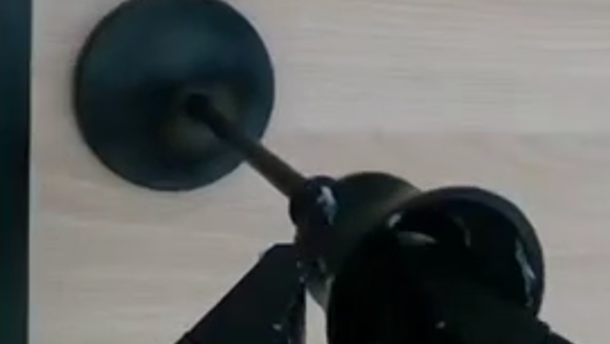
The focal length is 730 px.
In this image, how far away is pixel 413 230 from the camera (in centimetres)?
10.3

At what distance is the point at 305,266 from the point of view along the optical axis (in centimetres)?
10.6

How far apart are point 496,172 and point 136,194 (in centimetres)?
15.4

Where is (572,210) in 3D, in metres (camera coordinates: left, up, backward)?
(-0.120, -0.017, -0.335)

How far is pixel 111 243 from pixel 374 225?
16.6 centimetres

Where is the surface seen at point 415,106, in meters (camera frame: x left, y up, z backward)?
(-0.043, 0.026, -0.293)

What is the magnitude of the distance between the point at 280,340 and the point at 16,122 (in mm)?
151

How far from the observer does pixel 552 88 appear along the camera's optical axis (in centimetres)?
32.2

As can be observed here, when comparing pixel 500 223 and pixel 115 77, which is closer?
pixel 500 223

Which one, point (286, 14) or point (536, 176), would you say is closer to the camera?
point (286, 14)

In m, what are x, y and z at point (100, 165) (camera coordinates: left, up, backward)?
(0.069, 0.002, -0.242)

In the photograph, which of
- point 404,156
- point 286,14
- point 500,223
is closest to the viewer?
point 500,223

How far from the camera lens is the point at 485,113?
30.8 centimetres

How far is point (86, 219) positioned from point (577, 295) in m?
0.226

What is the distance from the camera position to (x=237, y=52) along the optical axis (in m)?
0.248

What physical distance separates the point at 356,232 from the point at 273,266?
0.042ft

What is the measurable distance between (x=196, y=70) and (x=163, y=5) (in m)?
0.024

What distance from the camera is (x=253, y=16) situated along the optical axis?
0.259 meters

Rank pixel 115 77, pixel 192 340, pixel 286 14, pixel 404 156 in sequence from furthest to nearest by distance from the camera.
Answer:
pixel 404 156
pixel 286 14
pixel 115 77
pixel 192 340

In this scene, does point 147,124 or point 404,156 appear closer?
point 147,124

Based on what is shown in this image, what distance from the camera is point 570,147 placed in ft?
1.083

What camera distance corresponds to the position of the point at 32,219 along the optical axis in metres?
0.235

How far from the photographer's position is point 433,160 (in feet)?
0.983
